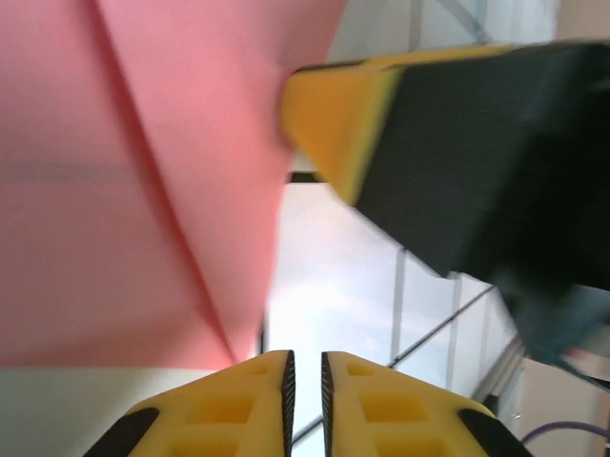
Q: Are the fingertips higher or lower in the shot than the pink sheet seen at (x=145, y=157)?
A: Lower.
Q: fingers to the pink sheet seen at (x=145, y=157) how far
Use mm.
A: 64 millimetres.
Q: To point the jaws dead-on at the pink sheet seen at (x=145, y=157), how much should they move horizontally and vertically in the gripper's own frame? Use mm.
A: Left 38 millimetres; up 49 millimetres.
